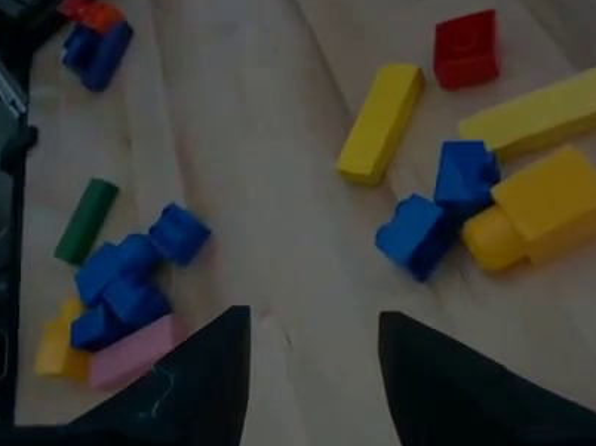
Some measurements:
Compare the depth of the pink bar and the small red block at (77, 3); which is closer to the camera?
pink bar
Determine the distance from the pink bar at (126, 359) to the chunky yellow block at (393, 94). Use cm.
24
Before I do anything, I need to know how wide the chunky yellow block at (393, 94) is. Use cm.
3
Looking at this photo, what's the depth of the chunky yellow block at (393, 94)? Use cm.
28
